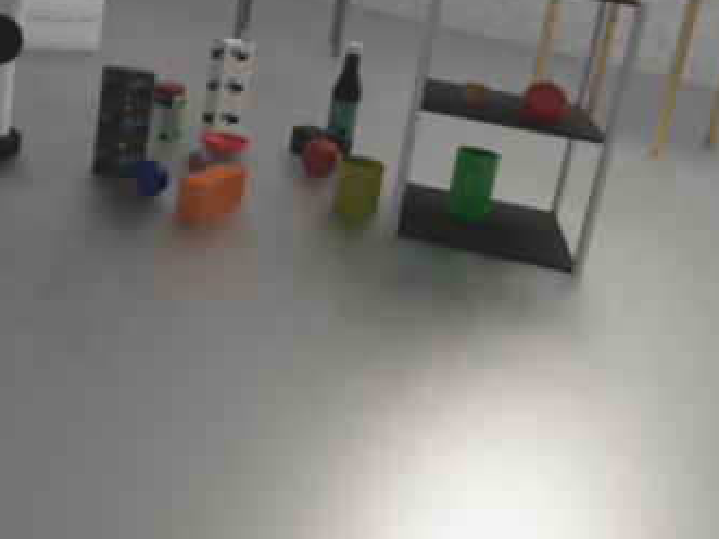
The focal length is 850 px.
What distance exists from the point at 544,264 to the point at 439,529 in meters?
0.687

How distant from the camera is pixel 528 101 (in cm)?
128.2

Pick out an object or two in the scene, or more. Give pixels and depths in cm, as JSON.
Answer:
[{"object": "mug", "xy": [472, 181], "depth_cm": 142.6}, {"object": "block", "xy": [209, 192], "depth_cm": 123.0}, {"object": "box", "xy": [122, 120], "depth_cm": 131.7}]

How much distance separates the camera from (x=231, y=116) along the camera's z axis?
1712 mm

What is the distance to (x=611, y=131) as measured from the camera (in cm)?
124.8

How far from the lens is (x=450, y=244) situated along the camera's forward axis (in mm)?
1343

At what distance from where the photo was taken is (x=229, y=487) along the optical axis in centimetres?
70.7

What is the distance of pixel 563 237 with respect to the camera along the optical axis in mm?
1473

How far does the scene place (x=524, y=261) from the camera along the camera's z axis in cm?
134.0

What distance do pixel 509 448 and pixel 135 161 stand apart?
0.781m

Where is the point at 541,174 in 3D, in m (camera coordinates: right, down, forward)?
(0.398, -0.214, 1.909)

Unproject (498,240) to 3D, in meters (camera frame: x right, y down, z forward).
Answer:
(0.219, -0.053, 1.397)

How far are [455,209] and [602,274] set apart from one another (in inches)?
10.27

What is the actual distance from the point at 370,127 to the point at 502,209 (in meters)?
0.596

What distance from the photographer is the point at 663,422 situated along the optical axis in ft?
3.159
